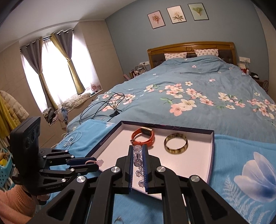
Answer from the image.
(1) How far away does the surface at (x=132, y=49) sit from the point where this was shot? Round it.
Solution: 240 cm
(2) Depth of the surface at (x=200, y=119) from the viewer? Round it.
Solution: 41 cm
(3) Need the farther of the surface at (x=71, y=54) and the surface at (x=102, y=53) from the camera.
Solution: The surface at (x=102, y=53)
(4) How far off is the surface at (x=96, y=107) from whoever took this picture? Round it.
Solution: 96 cm
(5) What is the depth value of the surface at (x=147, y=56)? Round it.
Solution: 232 cm
